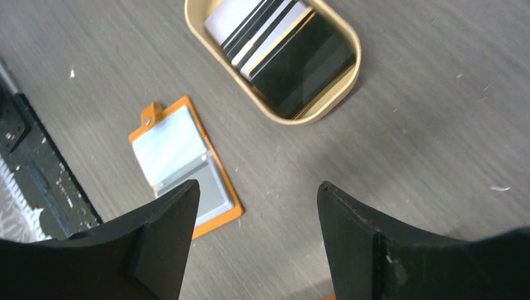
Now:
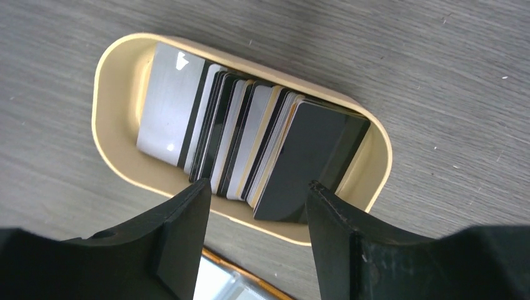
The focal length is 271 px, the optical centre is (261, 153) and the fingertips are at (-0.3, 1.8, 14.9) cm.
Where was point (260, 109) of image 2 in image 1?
[293, 16]
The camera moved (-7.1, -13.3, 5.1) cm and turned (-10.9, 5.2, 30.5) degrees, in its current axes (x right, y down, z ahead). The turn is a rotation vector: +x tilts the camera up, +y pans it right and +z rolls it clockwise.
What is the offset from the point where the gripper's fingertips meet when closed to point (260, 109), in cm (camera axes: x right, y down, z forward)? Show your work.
Same point in image 1: (293, 16)
Lens distortion: small
Without the rotation = (293, 16) rotated by (10.9, -5.2, -30.5) degrees = (173, -45)
Shift in y = -45 − 109 = -154 px
Pixels from centre = -45 − 153 = -198 px
Depth = (focal length × move down − pixels from centre × move ahead) ÷ shift = (271 × (-13.3) − (-198) × 5.1) ÷ (-154) = (-3604.3 − (-1009.8)) ÷ (-154) = -2594.5 ÷ (-154) = 16.8 cm
Right of the camera = (x − centre x) × depth ÷ focal length = (260 − 261) × 16.8 ÷ 271 = -0.1 cm
Down from the camera = (y − centre y) × depth ÷ focal length = (109 − 153) × 16.8 ÷ 271 = -2.7 cm
From the fingertips = (right, down, depth) − fingertips = (-0.1, -2.7, 16.8) − (-0.3, 1.8, 14.9) = (0.2, -4.5, 1.9) cm
Between the fingers? no
